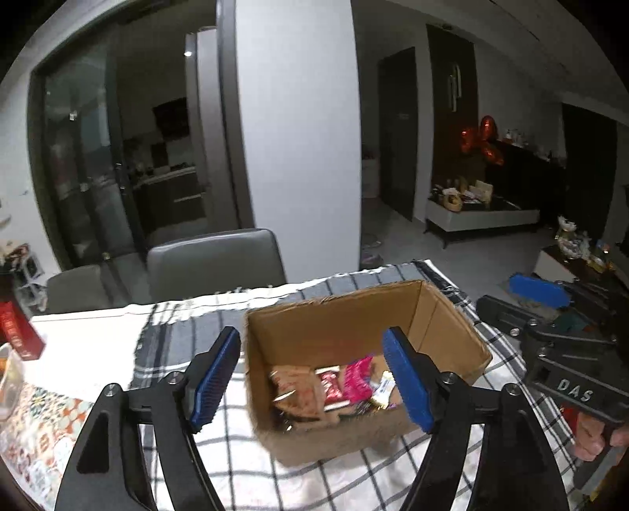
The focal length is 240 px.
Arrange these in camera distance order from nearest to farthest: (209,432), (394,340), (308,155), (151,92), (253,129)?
(394,340)
(209,432)
(253,129)
(308,155)
(151,92)

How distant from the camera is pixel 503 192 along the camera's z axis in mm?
2116

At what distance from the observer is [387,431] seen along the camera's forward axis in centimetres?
20.1

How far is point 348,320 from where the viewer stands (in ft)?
0.98

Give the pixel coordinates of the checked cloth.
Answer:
[342,480]

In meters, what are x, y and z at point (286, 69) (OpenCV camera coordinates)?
(-0.120, -0.936, 0.855)

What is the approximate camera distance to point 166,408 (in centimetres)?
6.1

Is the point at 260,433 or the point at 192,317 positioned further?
the point at 192,317

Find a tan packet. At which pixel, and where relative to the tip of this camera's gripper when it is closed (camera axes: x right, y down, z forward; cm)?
[294,387], offset (-2.2, 12.4, 16.2)

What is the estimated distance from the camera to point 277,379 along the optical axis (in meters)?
0.29

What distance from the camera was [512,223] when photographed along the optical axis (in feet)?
6.96

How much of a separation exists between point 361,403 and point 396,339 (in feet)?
0.76

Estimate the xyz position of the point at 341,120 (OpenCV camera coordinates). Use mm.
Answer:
(147, -735, 1049)

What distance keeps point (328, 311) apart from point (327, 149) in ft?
3.48

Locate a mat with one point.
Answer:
(35, 432)

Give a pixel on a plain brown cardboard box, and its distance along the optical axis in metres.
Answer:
[448, 314], 0.251 metres

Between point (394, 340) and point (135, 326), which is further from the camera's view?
point (135, 326)

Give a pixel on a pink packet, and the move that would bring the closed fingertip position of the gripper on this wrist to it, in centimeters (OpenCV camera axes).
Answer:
(356, 379), offset (6.0, 11.6, 16.7)

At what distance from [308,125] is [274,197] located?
1.336ft

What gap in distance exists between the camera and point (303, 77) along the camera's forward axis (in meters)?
0.89

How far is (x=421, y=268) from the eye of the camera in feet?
1.88

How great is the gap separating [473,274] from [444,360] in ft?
6.17
